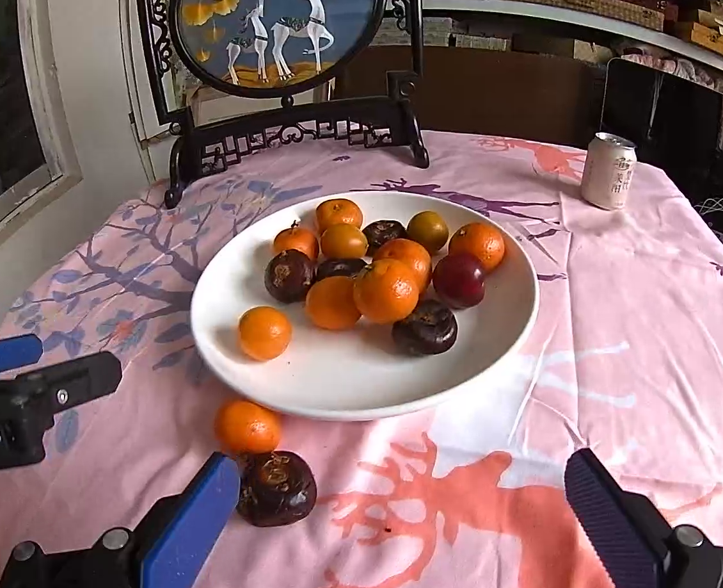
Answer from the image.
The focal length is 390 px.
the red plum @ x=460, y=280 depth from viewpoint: 10.4 in
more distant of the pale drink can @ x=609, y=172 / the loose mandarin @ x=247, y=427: the pale drink can
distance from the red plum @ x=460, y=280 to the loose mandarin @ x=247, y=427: 6.5 in
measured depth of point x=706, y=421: 6.9 in
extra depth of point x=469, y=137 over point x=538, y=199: 8.2 in
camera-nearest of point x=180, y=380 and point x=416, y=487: point x=416, y=487
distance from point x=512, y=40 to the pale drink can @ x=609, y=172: 37.7 in
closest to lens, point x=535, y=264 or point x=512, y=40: point x=535, y=264
